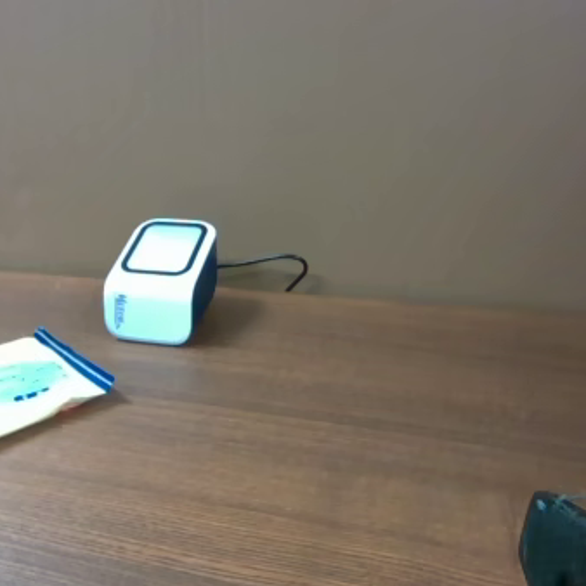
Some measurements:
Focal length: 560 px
| claw tip to the white scanner distance | 43.6 centimetres |
